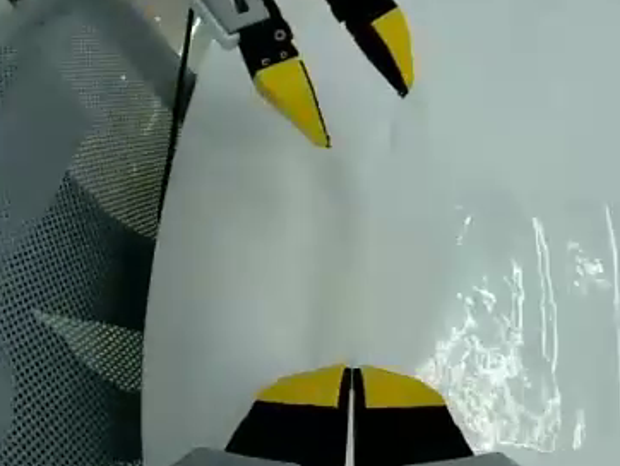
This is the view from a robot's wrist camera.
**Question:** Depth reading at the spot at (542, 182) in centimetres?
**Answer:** About 22.2 centimeters

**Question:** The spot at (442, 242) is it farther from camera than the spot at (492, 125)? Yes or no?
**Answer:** No

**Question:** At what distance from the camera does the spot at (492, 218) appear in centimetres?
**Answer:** About 21.0 centimeters

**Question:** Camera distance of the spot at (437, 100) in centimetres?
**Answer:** About 27.6 centimeters

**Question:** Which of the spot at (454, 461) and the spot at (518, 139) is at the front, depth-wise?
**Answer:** The spot at (454, 461)

